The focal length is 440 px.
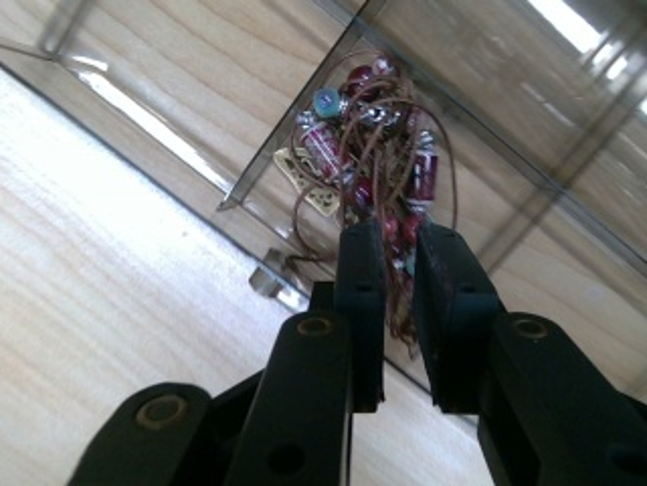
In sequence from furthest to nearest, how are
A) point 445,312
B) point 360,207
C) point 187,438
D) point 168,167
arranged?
point 168,167 → point 360,207 → point 445,312 → point 187,438

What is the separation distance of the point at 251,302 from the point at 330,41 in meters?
0.087

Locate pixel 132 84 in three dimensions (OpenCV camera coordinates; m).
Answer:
(-0.059, -0.050, 0.142)

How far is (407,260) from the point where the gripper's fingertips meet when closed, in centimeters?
1.6

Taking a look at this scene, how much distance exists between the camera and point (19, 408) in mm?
168

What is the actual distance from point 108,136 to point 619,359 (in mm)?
183

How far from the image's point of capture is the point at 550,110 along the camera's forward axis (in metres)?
0.127

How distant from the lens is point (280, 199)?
0.143 meters

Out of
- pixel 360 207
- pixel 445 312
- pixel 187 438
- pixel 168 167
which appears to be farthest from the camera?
pixel 168 167

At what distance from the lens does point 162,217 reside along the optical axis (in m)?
0.149

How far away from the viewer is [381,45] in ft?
0.427

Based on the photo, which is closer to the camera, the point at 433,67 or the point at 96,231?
the point at 433,67

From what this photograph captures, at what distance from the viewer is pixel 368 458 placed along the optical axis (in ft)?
0.511

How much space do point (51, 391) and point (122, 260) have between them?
58 millimetres

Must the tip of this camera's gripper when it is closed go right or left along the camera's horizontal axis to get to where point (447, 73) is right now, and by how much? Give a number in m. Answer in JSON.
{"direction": "right", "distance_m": 0.019}

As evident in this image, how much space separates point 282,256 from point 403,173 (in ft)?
0.145

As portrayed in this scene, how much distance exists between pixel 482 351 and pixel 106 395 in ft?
0.465

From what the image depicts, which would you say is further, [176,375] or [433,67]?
[176,375]

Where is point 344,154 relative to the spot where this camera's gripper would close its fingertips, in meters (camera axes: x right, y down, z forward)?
(-0.012, -0.034, 0.018)

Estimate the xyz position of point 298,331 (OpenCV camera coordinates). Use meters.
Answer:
(-0.004, 0.014, 0.072)

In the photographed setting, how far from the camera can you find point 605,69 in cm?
12.3

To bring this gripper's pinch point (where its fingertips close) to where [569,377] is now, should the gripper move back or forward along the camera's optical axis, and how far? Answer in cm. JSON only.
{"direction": "back", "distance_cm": 5.3}

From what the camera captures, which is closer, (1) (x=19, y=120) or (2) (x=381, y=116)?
(2) (x=381, y=116)

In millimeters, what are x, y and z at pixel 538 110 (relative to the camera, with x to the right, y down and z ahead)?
(65, -40, 127)

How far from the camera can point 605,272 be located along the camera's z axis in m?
0.134

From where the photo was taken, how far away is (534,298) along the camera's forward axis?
138 mm

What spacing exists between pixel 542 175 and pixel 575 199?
13 millimetres
